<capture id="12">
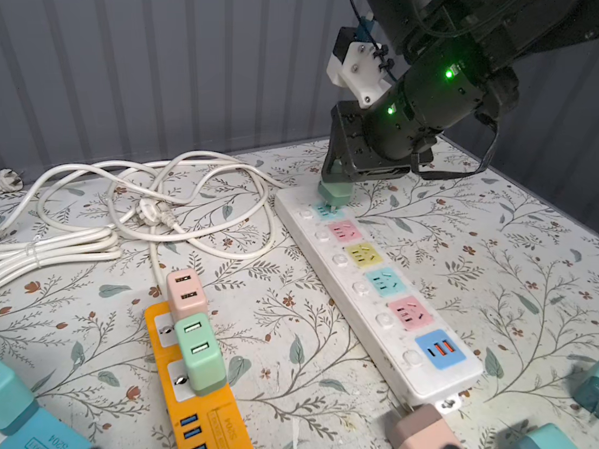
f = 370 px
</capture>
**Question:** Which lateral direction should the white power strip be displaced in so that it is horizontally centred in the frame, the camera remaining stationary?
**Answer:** left

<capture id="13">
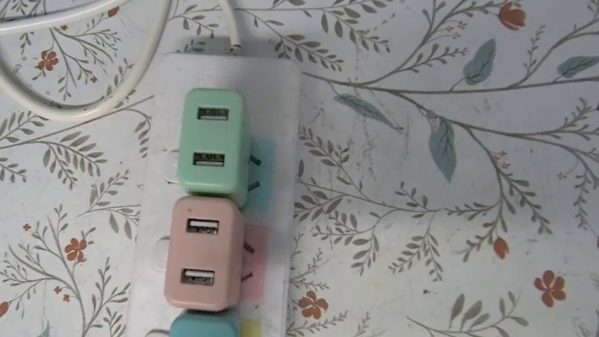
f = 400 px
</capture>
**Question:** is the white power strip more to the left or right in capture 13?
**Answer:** left

